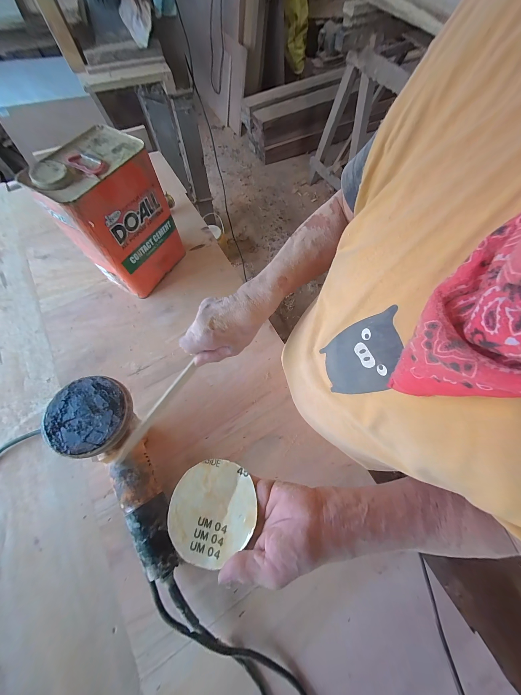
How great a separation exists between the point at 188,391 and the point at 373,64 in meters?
1.75

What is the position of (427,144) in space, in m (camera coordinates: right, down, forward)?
(0.128, -0.156, 0.171)

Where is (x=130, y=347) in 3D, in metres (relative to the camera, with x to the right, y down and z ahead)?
(-0.268, -0.001, 0.496)

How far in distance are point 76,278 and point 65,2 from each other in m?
1.78

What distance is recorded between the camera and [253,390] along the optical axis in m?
0.47

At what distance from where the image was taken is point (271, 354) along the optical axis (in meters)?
0.49

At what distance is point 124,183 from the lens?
1.193 ft

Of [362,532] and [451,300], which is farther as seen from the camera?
[362,532]

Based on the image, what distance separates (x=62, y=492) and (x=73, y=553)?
0.302 ft

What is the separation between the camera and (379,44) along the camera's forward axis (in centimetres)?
104.2

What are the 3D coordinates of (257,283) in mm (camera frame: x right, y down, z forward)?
(-3, -98, 352)

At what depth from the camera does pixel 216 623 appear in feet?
1.14

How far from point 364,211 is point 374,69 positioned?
1601 mm

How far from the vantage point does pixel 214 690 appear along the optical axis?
12.84 inches

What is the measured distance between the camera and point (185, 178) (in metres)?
1.31

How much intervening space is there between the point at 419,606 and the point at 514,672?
3.922 feet

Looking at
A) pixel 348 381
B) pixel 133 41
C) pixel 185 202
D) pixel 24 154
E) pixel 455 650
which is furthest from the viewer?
pixel 24 154

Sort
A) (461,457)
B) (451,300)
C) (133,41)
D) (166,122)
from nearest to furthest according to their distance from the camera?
(451,300) < (461,457) < (133,41) < (166,122)

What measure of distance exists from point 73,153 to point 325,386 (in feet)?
1.67

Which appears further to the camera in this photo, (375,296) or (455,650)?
(455,650)

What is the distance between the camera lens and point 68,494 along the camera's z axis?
40.8cm

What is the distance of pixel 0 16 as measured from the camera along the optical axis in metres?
1.09

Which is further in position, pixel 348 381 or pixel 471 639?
pixel 471 639
